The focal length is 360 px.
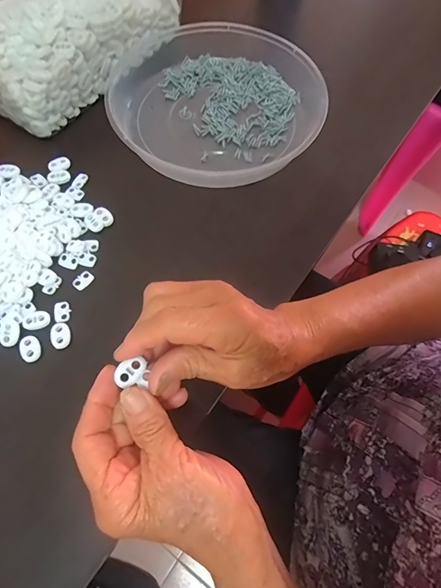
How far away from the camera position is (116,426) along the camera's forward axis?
0.22 metres

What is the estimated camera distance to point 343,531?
0.30m

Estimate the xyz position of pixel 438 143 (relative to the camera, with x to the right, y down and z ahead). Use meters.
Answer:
(0.598, -0.413, 0.989)

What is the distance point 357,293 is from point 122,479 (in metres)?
0.21

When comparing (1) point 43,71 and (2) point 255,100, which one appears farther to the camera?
(2) point 255,100

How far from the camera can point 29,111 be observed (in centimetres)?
37.1

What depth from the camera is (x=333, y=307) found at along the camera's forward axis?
274 mm

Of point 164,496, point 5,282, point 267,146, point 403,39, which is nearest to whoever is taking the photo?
point 164,496

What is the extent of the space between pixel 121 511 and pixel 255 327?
0.396ft

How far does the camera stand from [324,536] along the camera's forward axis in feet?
1.06

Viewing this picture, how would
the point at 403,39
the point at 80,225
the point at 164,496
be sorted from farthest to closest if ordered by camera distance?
the point at 403,39
the point at 80,225
the point at 164,496

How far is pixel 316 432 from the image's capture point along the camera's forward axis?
41.2cm

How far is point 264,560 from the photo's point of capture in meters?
0.21

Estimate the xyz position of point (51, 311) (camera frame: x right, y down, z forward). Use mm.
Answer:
(-148, 16, 317)

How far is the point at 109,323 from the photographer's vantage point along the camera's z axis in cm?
32.8

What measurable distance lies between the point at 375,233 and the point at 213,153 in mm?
1013

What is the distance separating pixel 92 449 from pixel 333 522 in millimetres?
233

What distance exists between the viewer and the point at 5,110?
39.1cm

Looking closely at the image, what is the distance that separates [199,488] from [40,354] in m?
0.18

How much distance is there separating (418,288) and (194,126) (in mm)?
297

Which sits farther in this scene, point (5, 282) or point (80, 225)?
point (80, 225)

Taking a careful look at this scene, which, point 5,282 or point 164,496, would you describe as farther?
point 5,282

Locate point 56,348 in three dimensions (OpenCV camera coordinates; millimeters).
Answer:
(-138, 46, 303)
